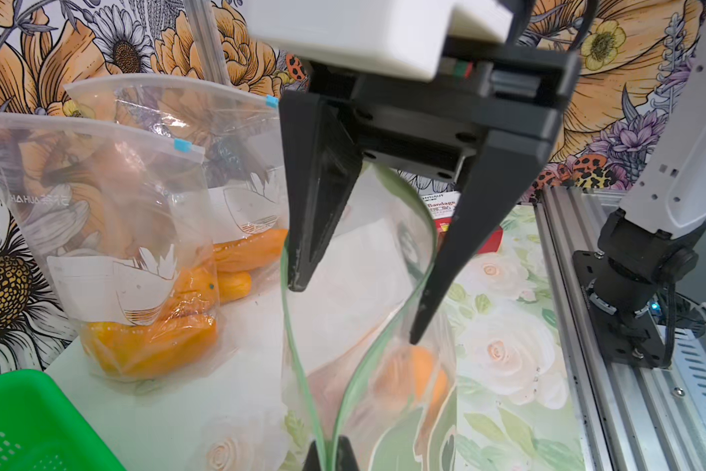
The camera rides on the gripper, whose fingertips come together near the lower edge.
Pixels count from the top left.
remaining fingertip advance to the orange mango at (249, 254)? 40.3 centimetres.
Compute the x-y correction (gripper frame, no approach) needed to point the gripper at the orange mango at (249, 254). Left by 12.8 centimetres / down by 12.5 centimetres.
